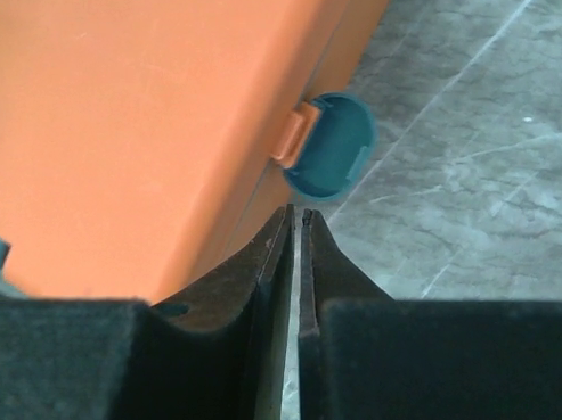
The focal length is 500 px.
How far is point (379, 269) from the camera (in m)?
0.324
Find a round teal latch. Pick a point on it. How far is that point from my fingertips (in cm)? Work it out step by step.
Where the fingertips would meet: at (296, 218), depth ≈ 14.9 cm
Round teal latch: at (322, 175), depth ≈ 21.4 cm
Forward = object depth - fingertip depth = 21.4 - 14.9 = 6.5 cm
Right of the fingertips ≈ 0.9 cm
Down from the fingertips ≈ -1.0 cm
Distance = √(forward² + right² + down²) = √(6.5² + 0.9² + (-1.0)²) = 6.6 cm
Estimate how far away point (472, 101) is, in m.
0.306
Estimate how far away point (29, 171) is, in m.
0.190
